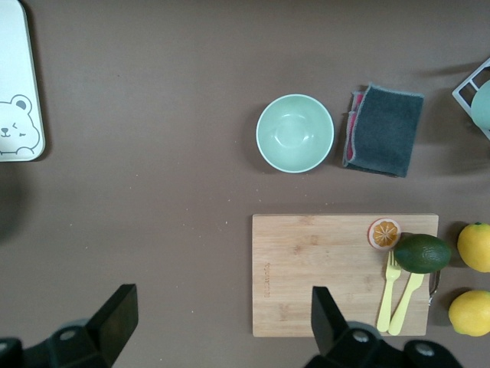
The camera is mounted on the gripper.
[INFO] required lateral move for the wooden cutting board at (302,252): right
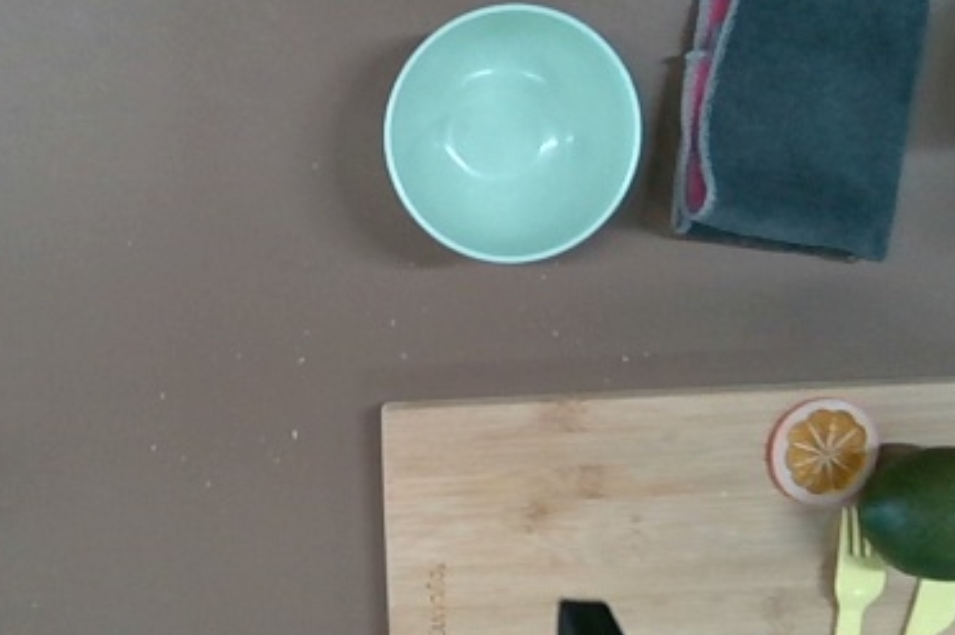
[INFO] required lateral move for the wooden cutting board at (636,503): right
